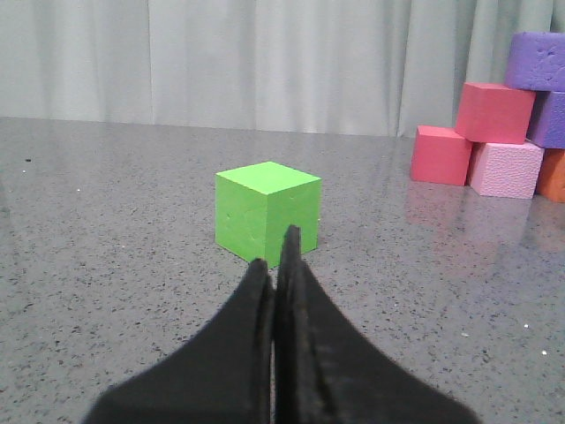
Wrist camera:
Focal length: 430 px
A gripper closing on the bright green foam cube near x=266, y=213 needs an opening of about 8 centimeters.
